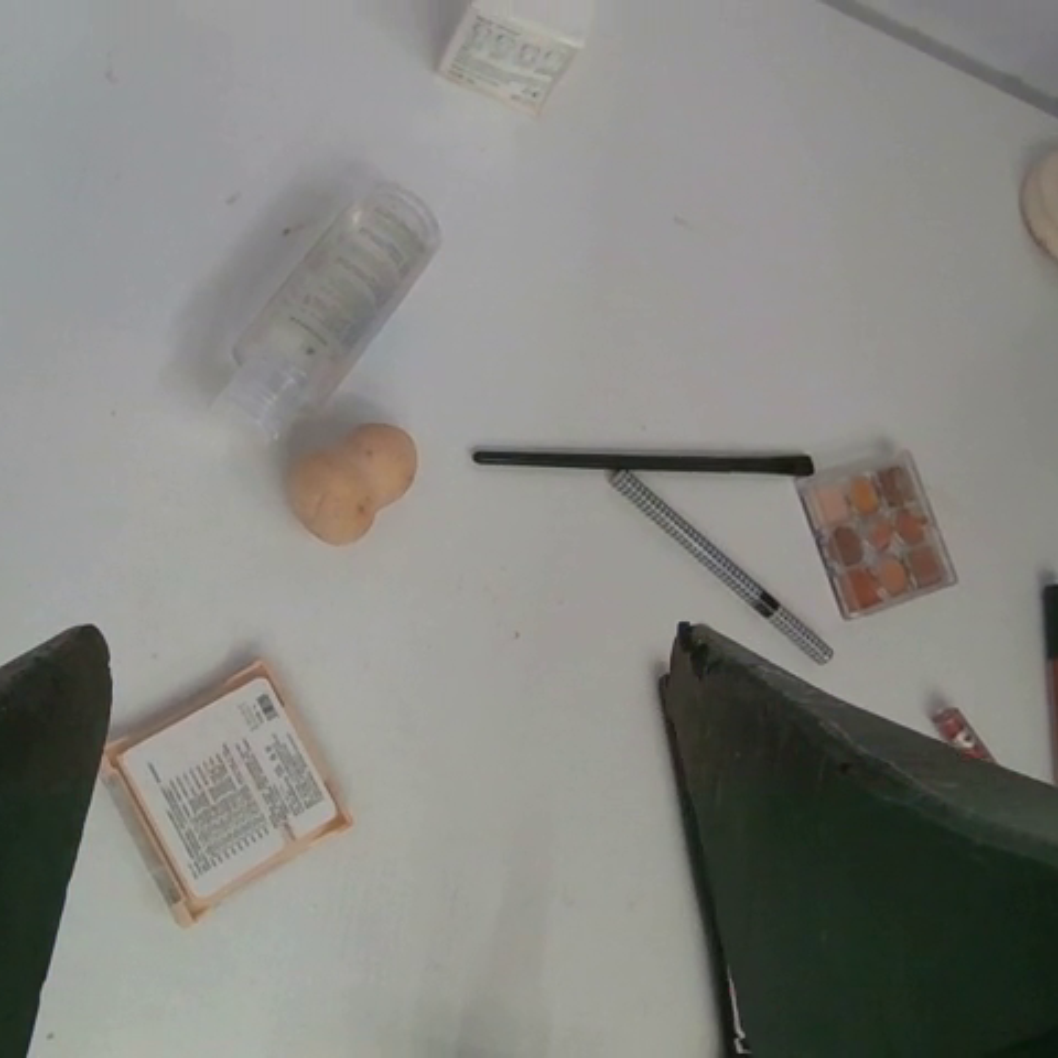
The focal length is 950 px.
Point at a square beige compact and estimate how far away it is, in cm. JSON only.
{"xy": [219, 783], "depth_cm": 33.6}
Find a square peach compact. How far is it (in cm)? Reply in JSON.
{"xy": [862, 501], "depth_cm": 45.7}
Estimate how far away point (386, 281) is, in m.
0.37
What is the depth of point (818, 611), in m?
0.44
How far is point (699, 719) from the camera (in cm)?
13.3
